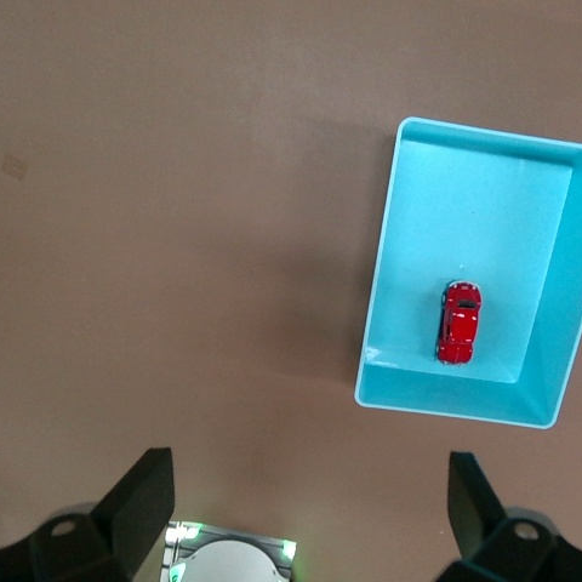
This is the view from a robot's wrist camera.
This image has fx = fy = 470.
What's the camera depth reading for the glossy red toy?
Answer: About 58.0 cm
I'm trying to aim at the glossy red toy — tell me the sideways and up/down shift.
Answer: Right by 15.8 cm / up by 0.7 cm
